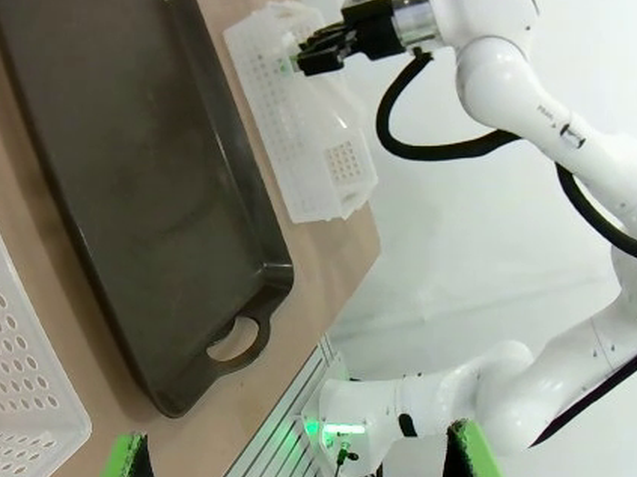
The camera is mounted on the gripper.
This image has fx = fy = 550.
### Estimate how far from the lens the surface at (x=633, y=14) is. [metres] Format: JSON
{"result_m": 1.319}

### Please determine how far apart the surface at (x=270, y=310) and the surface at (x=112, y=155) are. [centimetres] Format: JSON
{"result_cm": 23.2}

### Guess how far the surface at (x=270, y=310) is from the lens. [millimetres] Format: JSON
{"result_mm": 561}

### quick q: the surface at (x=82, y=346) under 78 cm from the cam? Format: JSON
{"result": true}

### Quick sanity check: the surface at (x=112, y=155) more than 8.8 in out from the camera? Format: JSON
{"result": true}

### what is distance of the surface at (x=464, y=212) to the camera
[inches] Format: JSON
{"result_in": 66.9}

